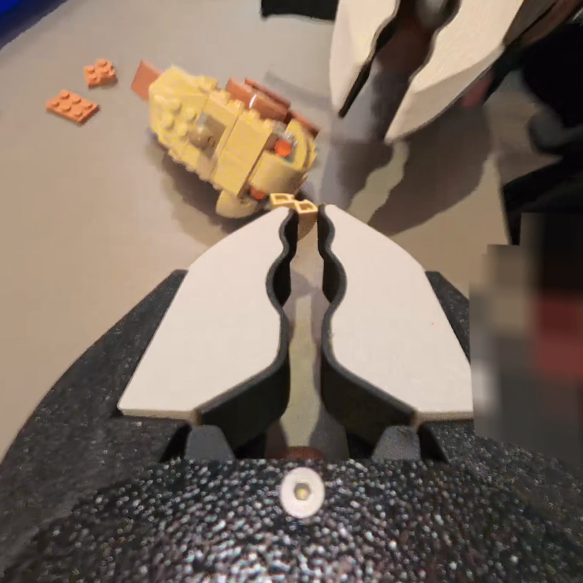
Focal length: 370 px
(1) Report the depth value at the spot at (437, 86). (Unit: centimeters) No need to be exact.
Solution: 13 cm or so.
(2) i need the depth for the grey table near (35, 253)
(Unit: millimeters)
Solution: That's 179 mm.
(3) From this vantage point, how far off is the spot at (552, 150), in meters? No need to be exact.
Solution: It's about 0.40 m away.
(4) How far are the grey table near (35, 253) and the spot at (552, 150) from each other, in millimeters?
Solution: Close to 511 mm.
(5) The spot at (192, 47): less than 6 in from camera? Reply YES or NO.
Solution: NO.
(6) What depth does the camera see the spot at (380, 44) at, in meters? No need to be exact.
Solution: I'd say 0.14 m.
